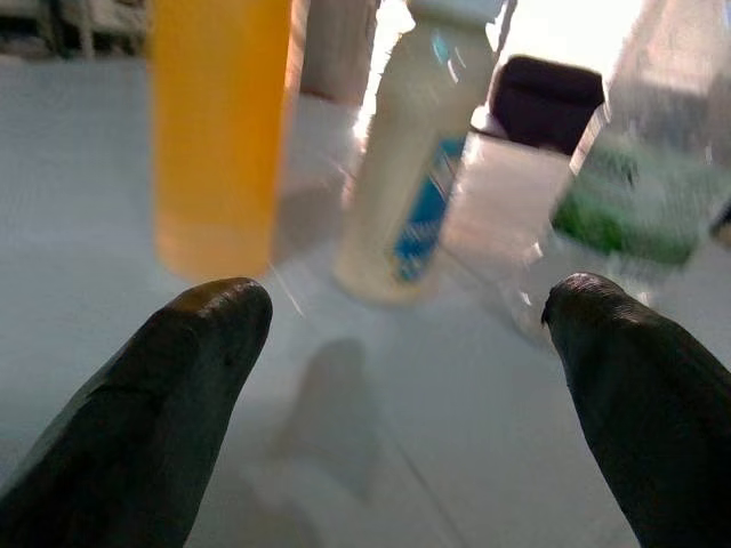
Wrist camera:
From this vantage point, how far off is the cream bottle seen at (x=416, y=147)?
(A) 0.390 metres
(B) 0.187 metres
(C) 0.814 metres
(B)
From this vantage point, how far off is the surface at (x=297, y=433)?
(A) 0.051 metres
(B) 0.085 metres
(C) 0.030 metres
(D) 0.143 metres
(D)
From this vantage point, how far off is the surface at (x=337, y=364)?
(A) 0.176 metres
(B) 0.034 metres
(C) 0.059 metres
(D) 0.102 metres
(A)
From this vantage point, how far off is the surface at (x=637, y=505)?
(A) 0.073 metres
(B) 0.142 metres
(A)
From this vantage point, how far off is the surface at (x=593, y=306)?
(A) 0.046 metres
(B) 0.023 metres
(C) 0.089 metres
(C)
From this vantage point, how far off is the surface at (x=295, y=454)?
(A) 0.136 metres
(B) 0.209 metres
(A)
